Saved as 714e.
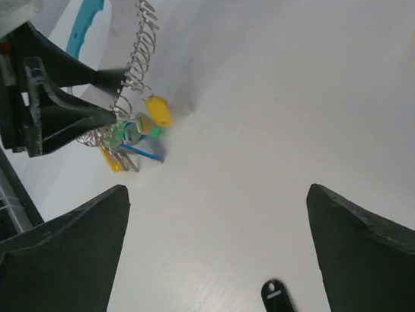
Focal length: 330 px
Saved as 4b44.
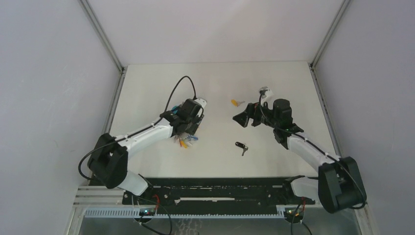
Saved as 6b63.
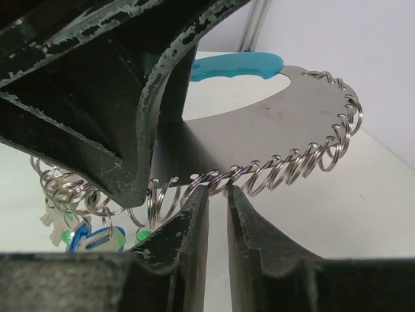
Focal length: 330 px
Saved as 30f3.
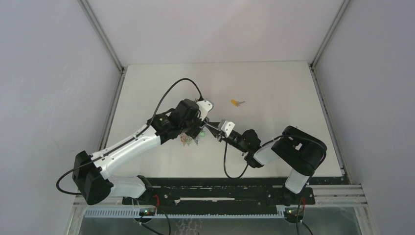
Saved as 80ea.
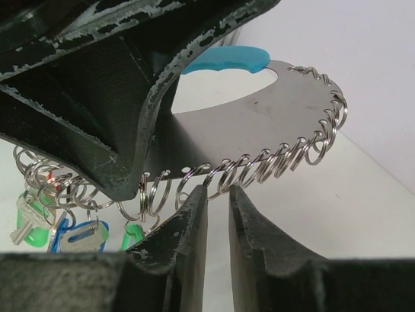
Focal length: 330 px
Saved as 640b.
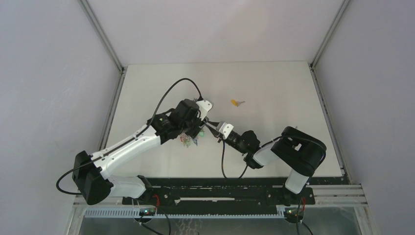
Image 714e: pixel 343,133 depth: 27.1 centimetres
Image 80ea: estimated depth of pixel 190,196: 12.5 centimetres
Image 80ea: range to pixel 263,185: 42.9 centimetres
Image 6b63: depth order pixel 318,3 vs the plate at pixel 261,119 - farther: Pixel 318,3
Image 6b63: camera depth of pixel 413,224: 43.3 centimetres
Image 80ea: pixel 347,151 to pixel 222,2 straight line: 56.0 centimetres
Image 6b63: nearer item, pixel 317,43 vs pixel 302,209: Pixel 302,209
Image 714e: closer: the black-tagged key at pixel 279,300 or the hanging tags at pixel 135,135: The black-tagged key
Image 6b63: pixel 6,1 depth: 8.5 centimetres
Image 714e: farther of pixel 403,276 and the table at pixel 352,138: The table at pixel 352,138
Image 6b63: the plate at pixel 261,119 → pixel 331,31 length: 55.7 centimetres
